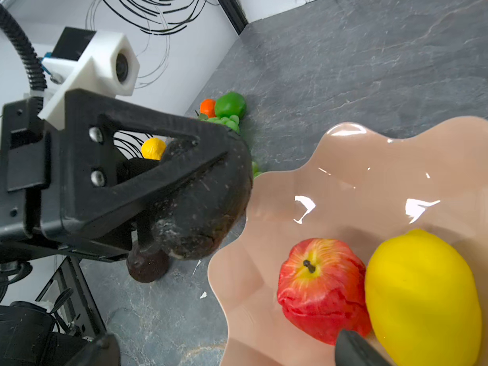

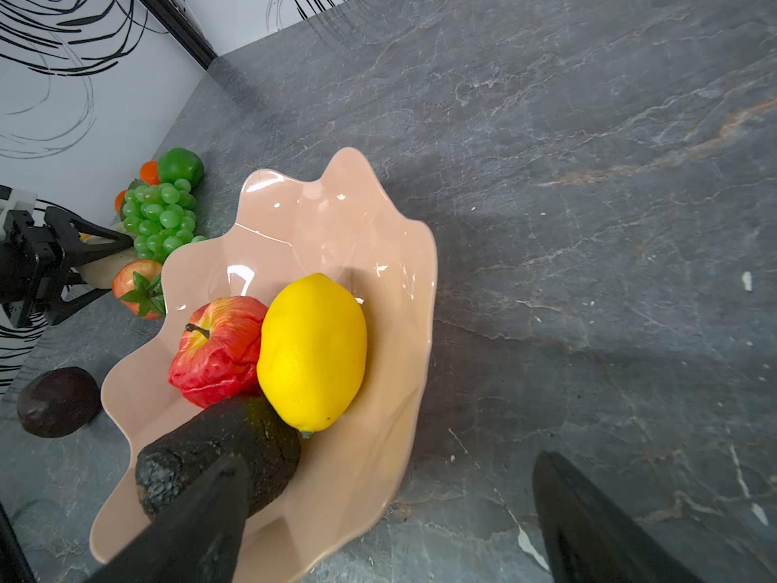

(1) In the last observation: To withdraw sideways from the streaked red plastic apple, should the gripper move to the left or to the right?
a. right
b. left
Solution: a
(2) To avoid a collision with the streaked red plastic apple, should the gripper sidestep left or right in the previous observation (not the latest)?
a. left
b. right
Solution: a
